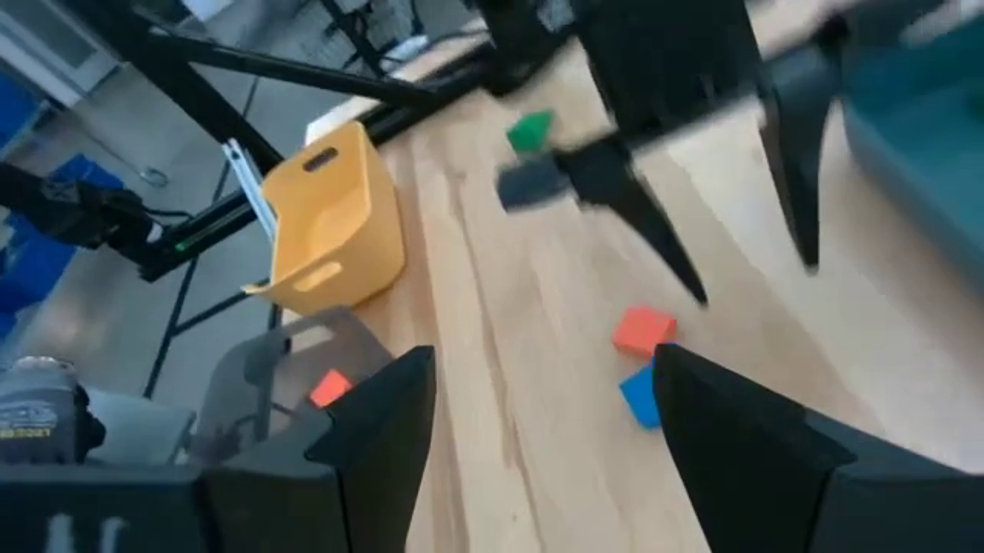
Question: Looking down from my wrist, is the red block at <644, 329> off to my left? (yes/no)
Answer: no

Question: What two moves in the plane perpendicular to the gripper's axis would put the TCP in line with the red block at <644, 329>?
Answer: 8.7 cm to the right; 8.6 cm down

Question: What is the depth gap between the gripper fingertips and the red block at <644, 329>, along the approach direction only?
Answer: roughly 19.3 cm

